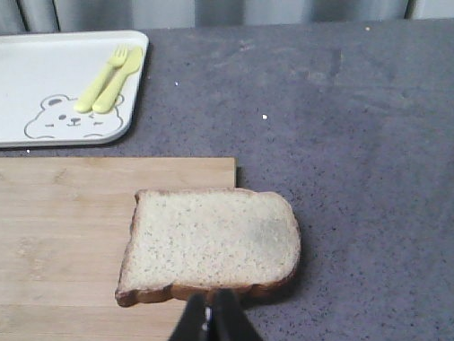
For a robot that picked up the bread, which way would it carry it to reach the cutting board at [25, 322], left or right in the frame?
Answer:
left
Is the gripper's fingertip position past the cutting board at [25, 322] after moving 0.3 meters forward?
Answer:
yes
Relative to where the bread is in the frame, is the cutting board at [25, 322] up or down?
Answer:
down
